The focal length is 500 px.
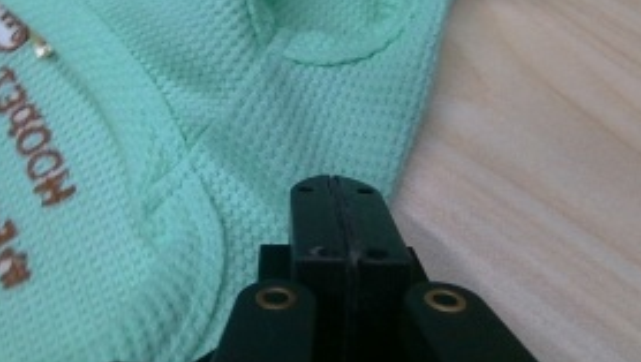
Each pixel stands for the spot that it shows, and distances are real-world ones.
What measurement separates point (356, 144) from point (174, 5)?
5.5cm

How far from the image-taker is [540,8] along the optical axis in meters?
0.140

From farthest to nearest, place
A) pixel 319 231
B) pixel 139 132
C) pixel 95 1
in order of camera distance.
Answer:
pixel 95 1 → pixel 139 132 → pixel 319 231

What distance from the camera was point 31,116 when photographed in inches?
4.35

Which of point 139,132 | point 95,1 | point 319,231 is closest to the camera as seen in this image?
point 319,231

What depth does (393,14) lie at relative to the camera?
4.74 inches

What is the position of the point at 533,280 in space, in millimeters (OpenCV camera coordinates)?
(46, 22, 113)

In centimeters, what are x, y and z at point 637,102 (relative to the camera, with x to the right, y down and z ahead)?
(7.8, -1.9, 12.9)

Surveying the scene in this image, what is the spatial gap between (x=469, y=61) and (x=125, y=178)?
9.0 centimetres

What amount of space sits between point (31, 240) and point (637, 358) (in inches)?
4.88

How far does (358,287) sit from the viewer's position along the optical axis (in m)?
0.073

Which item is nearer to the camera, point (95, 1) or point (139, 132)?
point (139, 132)

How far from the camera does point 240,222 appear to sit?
0.307 ft

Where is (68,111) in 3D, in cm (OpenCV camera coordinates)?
(-5.8, -1.6, 11.0)

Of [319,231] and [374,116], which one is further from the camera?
[374,116]

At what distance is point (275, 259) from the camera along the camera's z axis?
84mm

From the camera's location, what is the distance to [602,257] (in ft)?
0.377

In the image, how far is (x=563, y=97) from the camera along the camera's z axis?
130 millimetres

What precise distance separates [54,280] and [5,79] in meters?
0.059

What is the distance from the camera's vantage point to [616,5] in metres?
0.140

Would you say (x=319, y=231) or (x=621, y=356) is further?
(x=621, y=356)

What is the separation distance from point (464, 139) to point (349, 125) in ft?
0.117

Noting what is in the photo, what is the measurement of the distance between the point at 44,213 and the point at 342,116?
0.064 meters
